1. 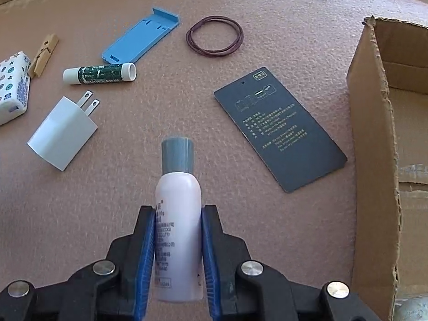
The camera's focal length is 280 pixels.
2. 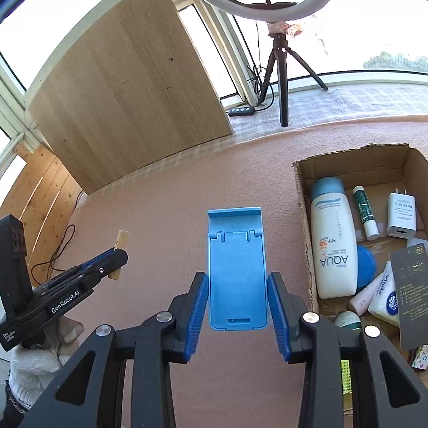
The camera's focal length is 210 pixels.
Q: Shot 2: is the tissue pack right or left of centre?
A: Right
